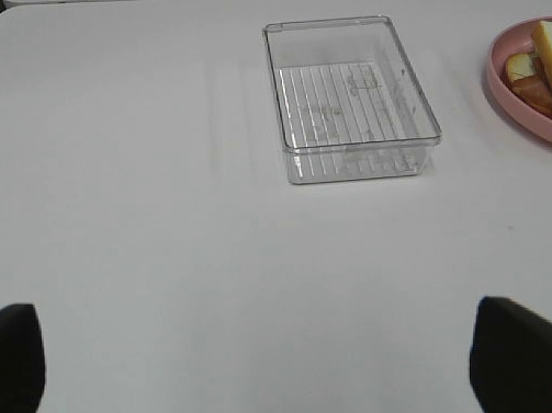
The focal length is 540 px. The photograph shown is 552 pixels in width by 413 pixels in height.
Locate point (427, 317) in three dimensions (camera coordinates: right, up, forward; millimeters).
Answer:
(108, -79, 395)

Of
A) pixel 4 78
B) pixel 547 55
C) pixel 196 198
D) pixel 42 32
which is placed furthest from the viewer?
pixel 42 32

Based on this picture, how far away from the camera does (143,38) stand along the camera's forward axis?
24.60 inches

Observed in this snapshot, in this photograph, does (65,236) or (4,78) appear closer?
(65,236)

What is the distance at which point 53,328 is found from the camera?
38.7 cm

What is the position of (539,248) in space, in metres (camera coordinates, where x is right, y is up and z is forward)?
(0.205, -0.032, 0.435)

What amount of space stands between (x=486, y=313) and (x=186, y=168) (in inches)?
15.77

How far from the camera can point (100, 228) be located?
0.446 m

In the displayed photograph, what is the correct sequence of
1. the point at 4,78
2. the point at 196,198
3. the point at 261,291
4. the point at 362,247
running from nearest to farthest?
the point at 261,291 → the point at 362,247 → the point at 196,198 → the point at 4,78

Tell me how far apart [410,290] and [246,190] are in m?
0.162

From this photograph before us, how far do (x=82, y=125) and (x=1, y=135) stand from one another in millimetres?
77

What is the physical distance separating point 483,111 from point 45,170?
42.2 centimetres

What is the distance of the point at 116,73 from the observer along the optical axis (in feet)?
1.909

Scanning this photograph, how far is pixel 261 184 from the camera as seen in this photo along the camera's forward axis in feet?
1.575

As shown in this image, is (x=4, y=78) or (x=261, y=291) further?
(x=4, y=78)

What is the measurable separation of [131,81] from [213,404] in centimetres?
36.1

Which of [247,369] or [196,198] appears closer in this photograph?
[247,369]

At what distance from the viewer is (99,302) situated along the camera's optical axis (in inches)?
15.79

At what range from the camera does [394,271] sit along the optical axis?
0.421 metres

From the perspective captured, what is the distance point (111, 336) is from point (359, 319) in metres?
0.177

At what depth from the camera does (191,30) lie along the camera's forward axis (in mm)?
638

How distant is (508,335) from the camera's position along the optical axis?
0.108 meters

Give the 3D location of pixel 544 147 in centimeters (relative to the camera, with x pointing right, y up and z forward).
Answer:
(24.6, 5.5, 50.9)
